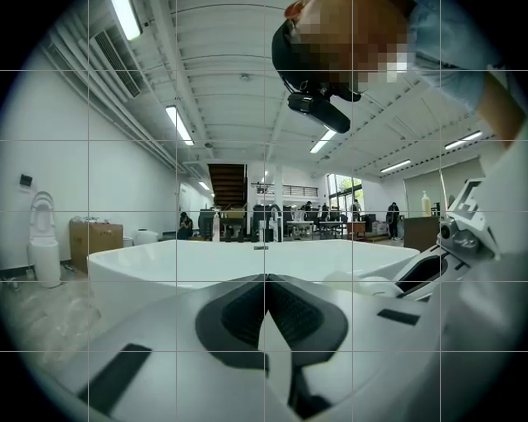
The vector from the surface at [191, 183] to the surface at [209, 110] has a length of 13 ft.
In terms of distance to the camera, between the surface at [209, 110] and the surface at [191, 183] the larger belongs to the surface at [191, 183].
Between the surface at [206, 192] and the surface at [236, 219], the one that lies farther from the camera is the surface at [206, 192].
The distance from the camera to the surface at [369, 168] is 13 ft.
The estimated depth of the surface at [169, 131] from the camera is 7 ft.
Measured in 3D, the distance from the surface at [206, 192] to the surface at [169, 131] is 11 ft.
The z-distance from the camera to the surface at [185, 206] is 16 ft.
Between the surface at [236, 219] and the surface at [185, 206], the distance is 11 ft.
